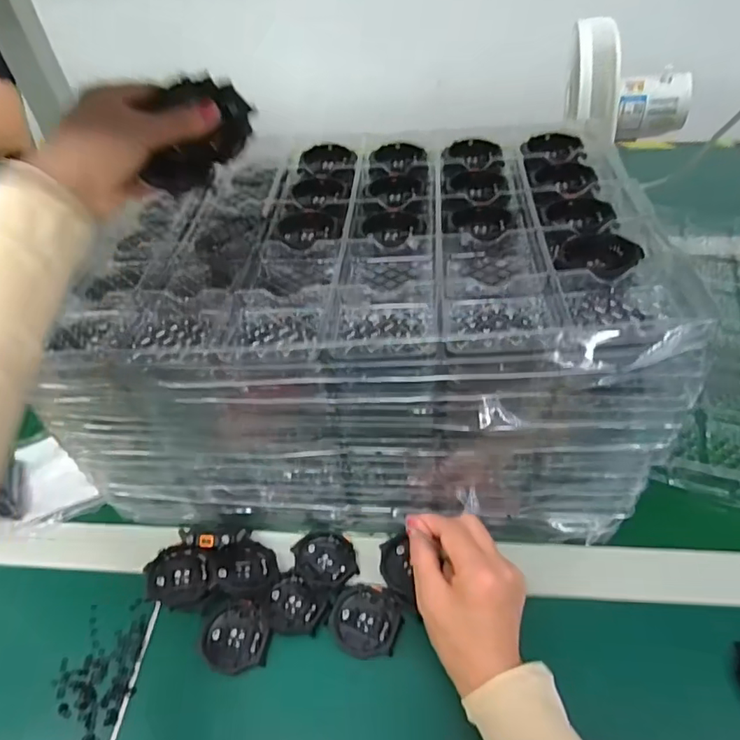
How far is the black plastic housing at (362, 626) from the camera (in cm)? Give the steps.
Edge pixels: (365, 584), (365, 659)
Real span ≈ 5.7 cm
Span in the image = 659 - 584 = 75 px
Focal length ≈ 520 px
Depth = focal length · real span / span in the image = 520 · 5.7 / 75 = 39.5 cm
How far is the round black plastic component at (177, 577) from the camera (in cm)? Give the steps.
Edge pixels: (144, 573), (211, 573)
Real span ≈ 5.2 cm
Span in the image = 211 - 144 = 67 px
Depth = focal length · real span / span in the image = 520 · 5.2 / 67 = 40.4 cm
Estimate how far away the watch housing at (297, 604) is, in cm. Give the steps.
Edge pixels: (293, 572), (293, 636)
Real span ≈ 4.9 cm
Span in the image = 636 - 572 = 64 px
Depth = focal length · real span / span in the image = 520 · 4.9 / 64 = 39.8 cm
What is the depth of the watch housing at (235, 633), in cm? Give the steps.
Edge pixels: (235, 601), (235, 675)
Real span ≈ 5.5 cm
Span in the image = 675 - 601 = 74 px
Depth = focal length · real span / span in the image = 520 · 5.5 / 74 = 38.6 cm
